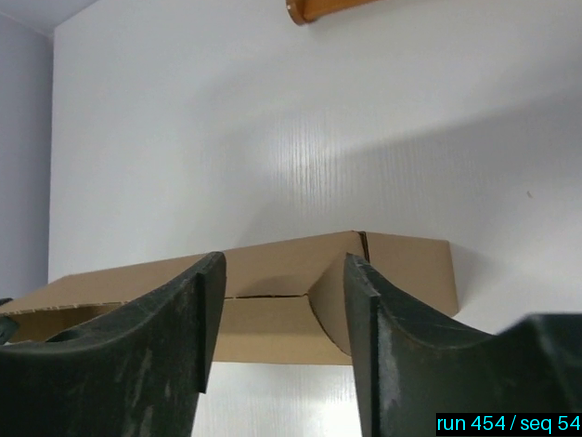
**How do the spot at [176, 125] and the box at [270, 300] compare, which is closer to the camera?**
The box at [270, 300]

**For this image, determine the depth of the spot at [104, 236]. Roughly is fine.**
595 mm

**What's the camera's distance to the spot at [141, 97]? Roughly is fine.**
571 mm

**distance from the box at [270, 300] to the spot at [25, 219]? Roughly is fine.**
706 mm

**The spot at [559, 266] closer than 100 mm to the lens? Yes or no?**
No

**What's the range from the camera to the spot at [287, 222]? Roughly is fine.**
423 mm

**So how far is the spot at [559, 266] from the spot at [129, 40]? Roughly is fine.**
609 mm

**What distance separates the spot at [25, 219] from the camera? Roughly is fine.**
705 mm

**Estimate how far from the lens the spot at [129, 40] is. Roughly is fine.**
594 mm

